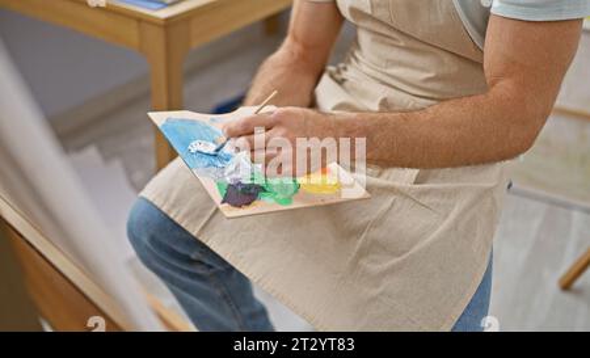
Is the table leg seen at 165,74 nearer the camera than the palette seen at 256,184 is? Nope
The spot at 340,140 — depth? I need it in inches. The camera is 51.9 in from the spot at 340,140.
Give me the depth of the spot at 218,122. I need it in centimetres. 134.2 cm.
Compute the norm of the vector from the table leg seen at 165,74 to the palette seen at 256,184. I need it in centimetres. Somewhere around 30.4 cm.
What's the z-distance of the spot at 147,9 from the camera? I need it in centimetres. The camera is 147.3 cm from the spot at 147,9.
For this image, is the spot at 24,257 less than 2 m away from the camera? Yep
